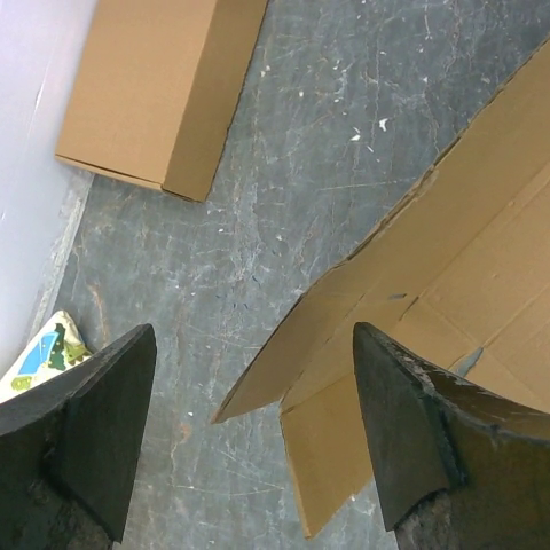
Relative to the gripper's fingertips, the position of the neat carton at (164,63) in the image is higher.
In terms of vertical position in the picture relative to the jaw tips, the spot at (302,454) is further down.
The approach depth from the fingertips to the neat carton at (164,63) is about 354 millimetres.
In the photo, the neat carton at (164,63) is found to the left of the gripper.
